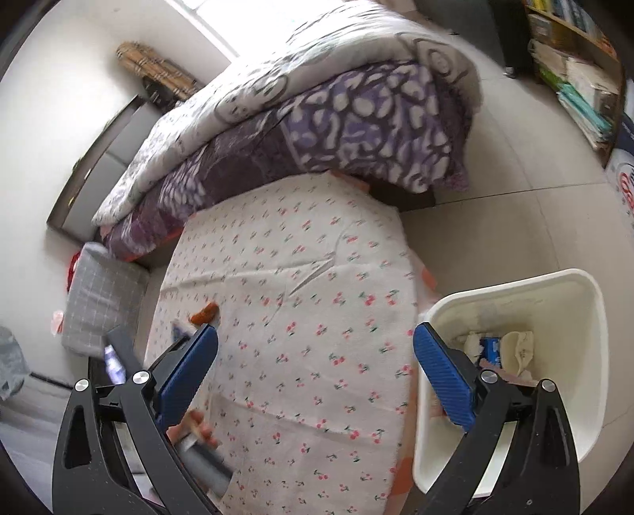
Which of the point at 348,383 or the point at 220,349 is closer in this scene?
the point at 348,383

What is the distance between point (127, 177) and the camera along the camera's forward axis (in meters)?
1.260

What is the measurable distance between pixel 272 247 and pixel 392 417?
28.8cm

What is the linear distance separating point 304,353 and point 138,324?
1.468m

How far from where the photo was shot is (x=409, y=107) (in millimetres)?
294

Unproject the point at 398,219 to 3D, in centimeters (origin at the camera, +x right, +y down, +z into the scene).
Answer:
(13.1, -6.4, 37.6)

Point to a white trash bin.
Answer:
(574, 300)

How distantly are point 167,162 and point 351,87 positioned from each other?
2.005 ft

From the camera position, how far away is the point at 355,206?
1.144 ft

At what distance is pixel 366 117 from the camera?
327 mm

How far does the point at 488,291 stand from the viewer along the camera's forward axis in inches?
7.74

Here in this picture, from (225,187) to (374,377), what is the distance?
19.12 inches

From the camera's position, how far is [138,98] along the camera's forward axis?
58.45 inches

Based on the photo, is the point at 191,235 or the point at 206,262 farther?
the point at 191,235

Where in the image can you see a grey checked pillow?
(103, 293)

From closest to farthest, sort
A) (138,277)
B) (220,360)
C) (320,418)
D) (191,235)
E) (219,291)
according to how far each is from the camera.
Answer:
(320,418), (220,360), (219,291), (191,235), (138,277)

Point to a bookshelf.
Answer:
(574, 71)

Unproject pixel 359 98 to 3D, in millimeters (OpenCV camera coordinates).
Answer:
(67, -251, 318)

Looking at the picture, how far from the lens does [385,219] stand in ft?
1.148

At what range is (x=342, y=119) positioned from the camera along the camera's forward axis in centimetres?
34.6
